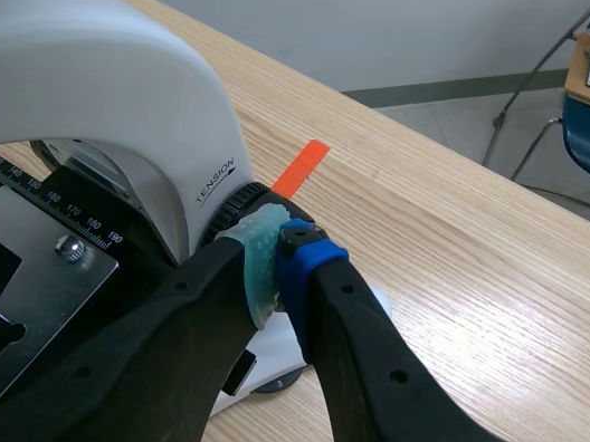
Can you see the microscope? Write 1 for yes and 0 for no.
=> 1
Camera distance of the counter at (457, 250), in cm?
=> 36.4 cm
